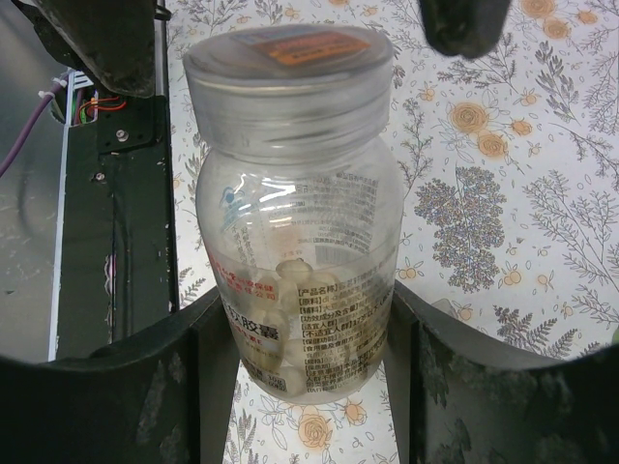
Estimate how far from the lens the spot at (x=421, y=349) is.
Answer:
Maybe 88 mm.
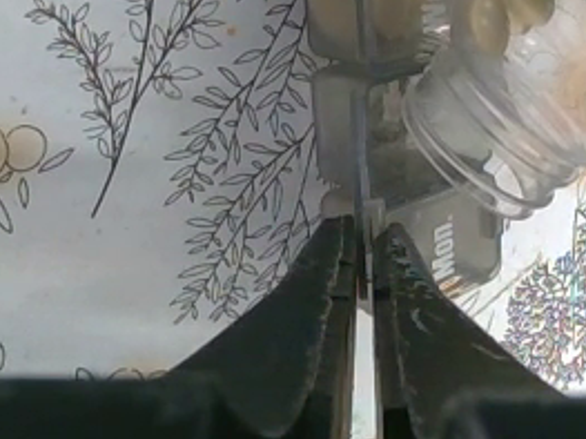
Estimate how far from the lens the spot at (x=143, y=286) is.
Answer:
Maybe 188 mm.
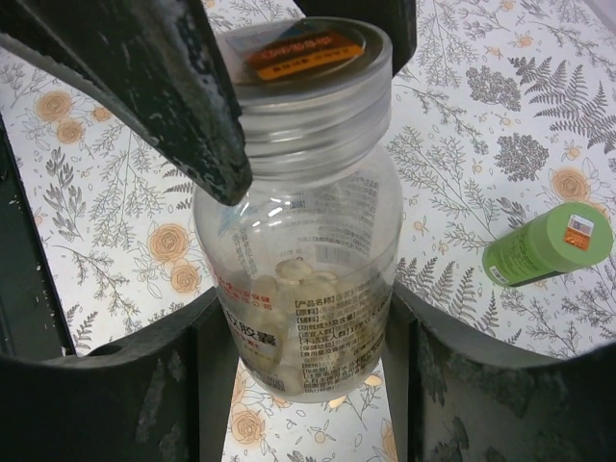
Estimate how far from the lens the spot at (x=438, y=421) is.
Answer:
Maybe 74 mm.
